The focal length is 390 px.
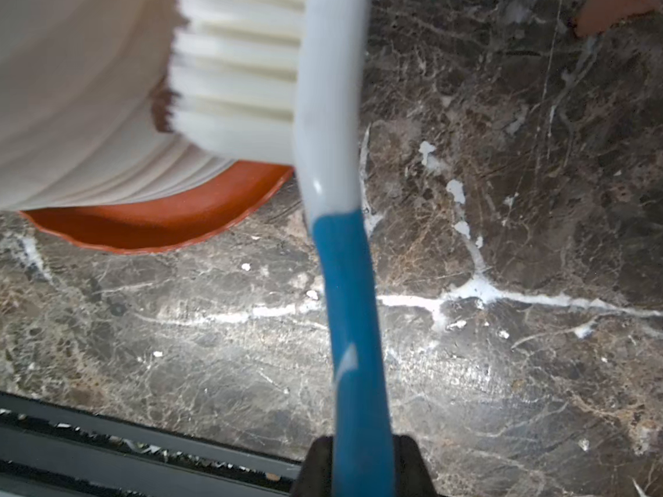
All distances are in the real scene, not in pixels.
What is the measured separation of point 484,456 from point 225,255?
178 mm

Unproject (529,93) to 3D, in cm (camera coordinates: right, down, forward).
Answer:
(10.2, -7.4, 19.0)

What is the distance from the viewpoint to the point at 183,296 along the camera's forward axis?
230 mm

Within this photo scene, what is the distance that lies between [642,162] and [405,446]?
199 millimetres

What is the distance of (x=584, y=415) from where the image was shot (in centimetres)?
20.8

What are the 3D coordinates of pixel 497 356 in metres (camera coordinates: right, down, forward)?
(0.091, 0.055, 0.210)

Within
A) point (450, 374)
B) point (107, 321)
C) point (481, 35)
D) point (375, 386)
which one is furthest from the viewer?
point (107, 321)

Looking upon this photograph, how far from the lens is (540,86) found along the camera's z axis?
189 mm

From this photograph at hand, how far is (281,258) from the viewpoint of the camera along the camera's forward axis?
21.9 cm

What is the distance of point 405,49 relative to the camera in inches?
7.70

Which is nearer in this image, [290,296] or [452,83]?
[452,83]

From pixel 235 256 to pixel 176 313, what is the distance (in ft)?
0.154

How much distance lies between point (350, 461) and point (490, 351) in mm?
168

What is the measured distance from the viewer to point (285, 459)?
0.236 m

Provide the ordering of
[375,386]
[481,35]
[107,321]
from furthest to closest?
[107,321] > [481,35] > [375,386]

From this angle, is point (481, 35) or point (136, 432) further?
point (136, 432)

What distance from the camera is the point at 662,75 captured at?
181mm

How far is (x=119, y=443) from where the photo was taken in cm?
25.3

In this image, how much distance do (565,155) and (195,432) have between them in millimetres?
251

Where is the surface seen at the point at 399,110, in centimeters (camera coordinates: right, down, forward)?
(3.6, -6.8, 20.0)

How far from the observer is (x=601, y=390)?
0.205 metres

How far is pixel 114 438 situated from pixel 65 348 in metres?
0.059
